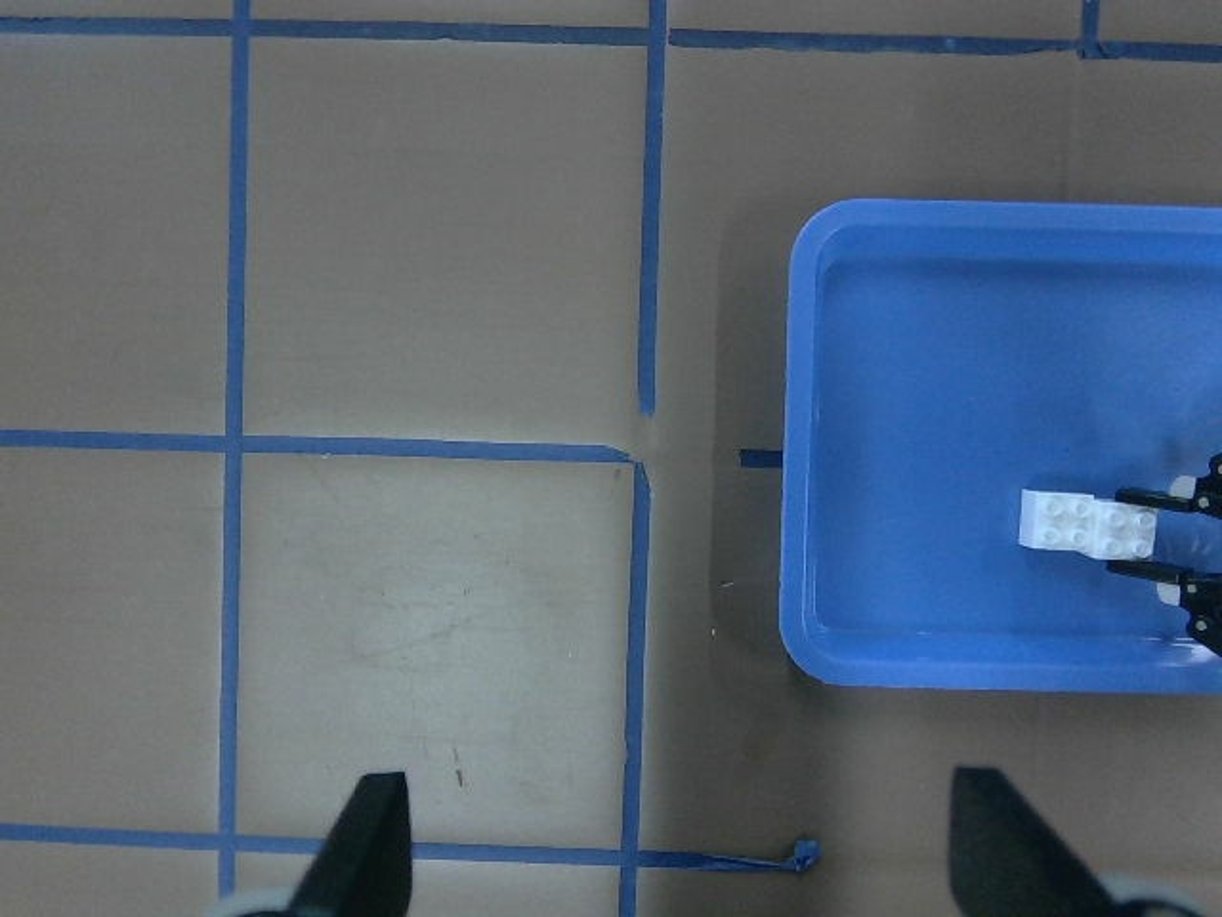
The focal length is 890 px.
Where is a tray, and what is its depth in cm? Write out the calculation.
Pixel: (986, 352)
Endpoints: (1000, 687), (1010, 205)
Span in the image = sqrt((1010 - 1000)^2 + (687 - 205)^2) = 482 px
Actual span ≈ 25.3 cm
Distance = focal length * actual span / span in the image = 890 * 25.3 / 482 = 46.7 cm
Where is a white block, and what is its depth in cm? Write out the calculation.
Pixel: (1104, 530)
Endpoints: (1082, 552), (1091, 496)
Span in the image = sqrt((1091 - 1082)^2 + (552 - 496)^2) = 57 px
Actual span ≈ 3.1 cm
Distance = focal length * actual span / span in the image = 890 * 3.1 / 57 = 48.4 cm
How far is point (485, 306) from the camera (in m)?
0.505
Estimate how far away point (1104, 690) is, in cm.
46.7
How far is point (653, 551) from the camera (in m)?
0.519
